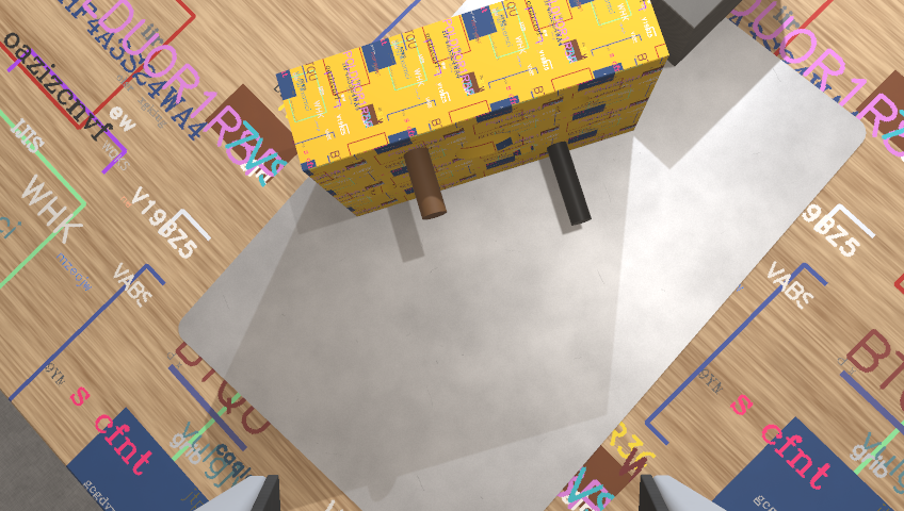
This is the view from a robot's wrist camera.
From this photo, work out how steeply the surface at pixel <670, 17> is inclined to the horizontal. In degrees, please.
90
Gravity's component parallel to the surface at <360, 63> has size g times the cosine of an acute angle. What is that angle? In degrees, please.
90
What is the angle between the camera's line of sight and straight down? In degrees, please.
9
